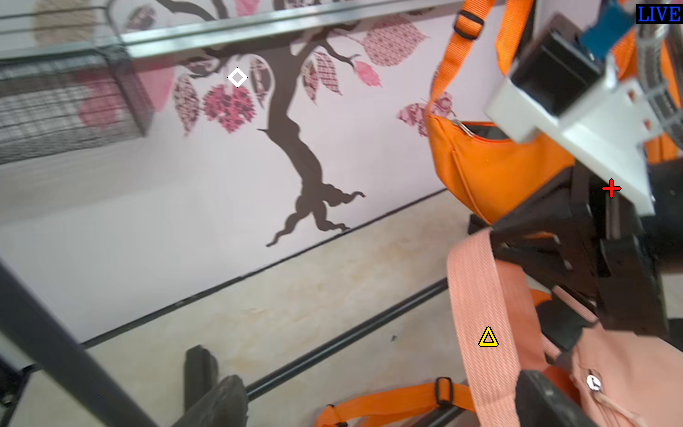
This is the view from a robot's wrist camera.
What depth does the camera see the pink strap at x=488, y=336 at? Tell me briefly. 202 millimetres.
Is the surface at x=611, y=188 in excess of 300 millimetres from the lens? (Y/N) N
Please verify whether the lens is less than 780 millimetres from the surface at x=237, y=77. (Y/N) Y
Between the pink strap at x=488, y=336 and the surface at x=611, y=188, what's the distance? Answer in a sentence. I'd say 114 millimetres.
